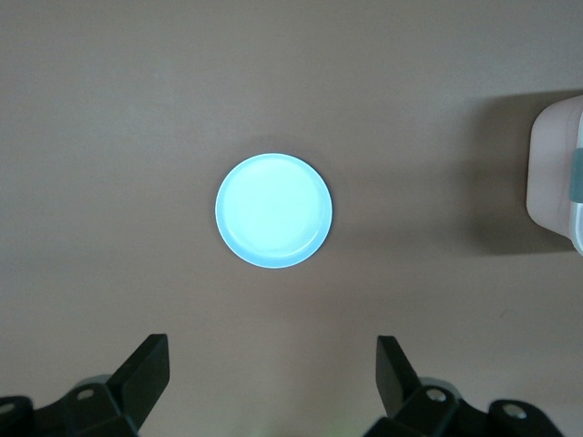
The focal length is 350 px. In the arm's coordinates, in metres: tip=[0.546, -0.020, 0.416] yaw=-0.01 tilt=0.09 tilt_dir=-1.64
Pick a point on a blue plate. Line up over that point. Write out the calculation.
Blue plate: at (272, 210)
Where the gripper would land: (289, 215)
Error right in the image ≈ -0.027 m
Error up in the image ≈ 0.009 m
Image right, in the arm's axes = (cos(yaw), sin(yaw)) = (cos(-0.01), sin(-0.01)) = (1.000, -0.010)
Image up, in the arm's axes = (-sin(yaw), cos(yaw)) = (0.010, 1.000)
Move = error right × image right + error up × image up = -0.027 × (1.000, -0.010) + 0.009 × (0.010, 1.000) = (-0.027, 0.009) m
Target = tip + move = (0.546, -0.020) + (-0.027, 0.009) = (0.519, -0.011) m
Distance to move = √((-0.027)² + 0.009²) = 0.028 m
Lined up to begin with (within 0.02 m)? 0.028 ≥ 0.02, so no
